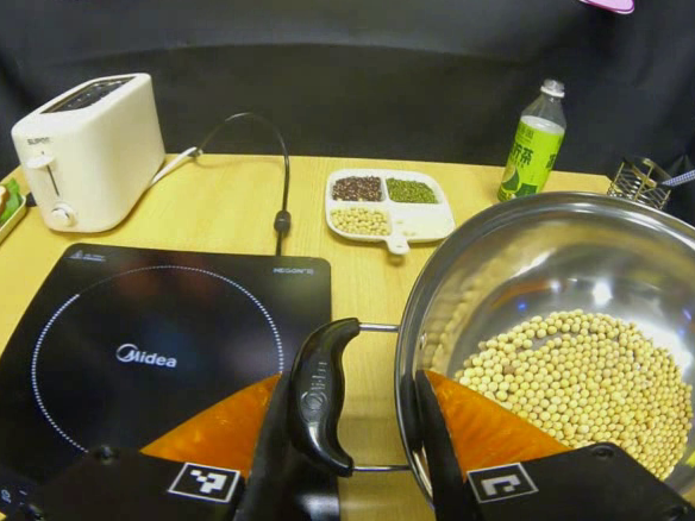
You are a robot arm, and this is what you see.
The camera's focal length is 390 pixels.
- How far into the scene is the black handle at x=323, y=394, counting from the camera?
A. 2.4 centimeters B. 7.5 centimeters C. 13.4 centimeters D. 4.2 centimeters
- C
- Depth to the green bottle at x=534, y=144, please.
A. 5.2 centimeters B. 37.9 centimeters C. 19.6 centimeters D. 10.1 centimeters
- B
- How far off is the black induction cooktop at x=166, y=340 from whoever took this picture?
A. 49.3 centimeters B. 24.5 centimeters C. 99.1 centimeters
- B
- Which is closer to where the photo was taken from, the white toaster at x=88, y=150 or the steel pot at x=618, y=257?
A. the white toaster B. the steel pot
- B
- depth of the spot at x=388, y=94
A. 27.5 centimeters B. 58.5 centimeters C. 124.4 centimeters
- B
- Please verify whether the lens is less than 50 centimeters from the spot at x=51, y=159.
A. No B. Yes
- B
